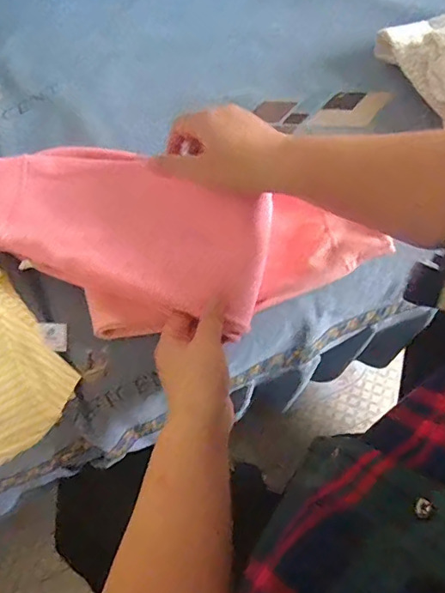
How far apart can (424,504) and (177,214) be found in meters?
0.31

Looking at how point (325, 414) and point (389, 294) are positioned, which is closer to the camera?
point (389, 294)

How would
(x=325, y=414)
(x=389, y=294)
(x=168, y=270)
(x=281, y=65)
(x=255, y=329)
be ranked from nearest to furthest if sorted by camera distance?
(x=168, y=270) < (x=255, y=329) < (x=389, y=294) < (x=281, y=65) < (x=325, y=414)

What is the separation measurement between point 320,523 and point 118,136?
0.47 metres

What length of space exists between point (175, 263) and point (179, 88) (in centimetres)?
26.3

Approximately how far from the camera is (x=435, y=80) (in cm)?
55.0

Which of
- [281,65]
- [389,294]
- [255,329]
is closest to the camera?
[255,329]

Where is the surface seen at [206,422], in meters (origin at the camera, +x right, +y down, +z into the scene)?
(-0.012, 0.094, 0.375)

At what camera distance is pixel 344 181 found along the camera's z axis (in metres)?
0.39

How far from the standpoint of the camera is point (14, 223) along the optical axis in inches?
18.24

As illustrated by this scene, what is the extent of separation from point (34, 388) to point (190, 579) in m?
0.22

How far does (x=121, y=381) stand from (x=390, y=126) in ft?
1.31

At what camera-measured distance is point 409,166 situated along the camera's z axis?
1.203 ft

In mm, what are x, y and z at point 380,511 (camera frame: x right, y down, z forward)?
(76, 104, 242)

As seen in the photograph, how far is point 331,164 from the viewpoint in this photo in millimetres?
385

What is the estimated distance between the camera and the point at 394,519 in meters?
0.23

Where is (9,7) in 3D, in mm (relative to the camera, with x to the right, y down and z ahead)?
(-265, -359, 652)

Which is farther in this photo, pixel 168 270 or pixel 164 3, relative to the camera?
pixel 164 3

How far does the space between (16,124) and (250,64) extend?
0.907ft

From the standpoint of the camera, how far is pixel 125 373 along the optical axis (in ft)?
1.56

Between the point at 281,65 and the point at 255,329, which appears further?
the point at 281,65

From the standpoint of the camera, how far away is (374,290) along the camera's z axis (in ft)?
1.80

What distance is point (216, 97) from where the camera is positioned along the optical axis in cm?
60.1
